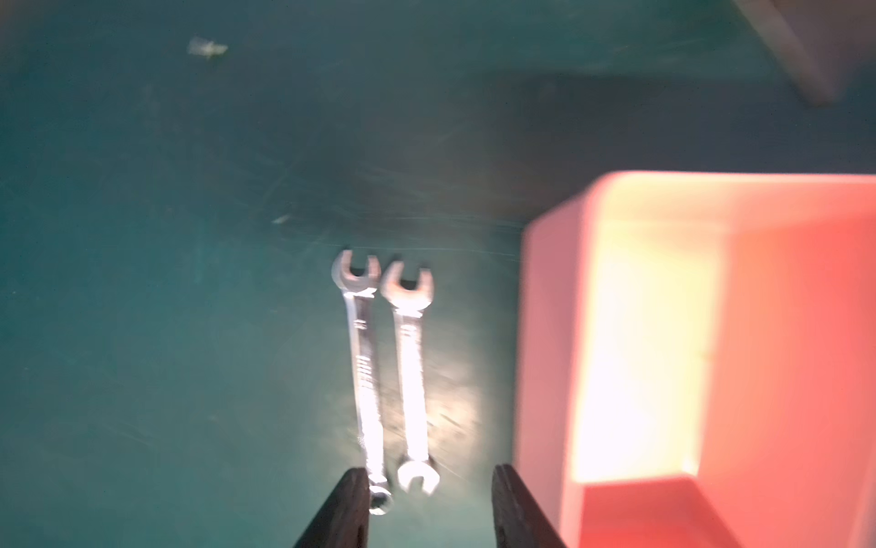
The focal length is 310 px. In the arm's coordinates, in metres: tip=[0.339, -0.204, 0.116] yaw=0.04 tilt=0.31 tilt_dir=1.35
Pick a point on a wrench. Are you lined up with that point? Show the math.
Wrench: at (409, 301)
Spot straight below the gripper: (421, 336)
Gap right in the image ≈ -0.007 m
Gap up in the image ≈ 0.021 m
Image right, in the arm's axes = (cos(yaw), sin(yaw)) = (cos(0.04), sin(0.04)) = (0.999, 0.040)
Image up, in the arm's axes = (-sin(yaw), cos(yaw)) = (-0.040, 0.999)
Move = gap right · image right + gap up · image up = -0.007 · (0.999, 0.040) + 0.021 · (-0.040, 0.999) = (-0.008, 0.021) m
Goal = tip + move = (0.339, -0.204) + (-0.008, 0.021) = (0.331, -0.183) m
Length of the move = √((-0.008)² + 0.021²) = 0.022 m
Lined up (within 0.02 m)? 0.022 ≥ 0.02, so no
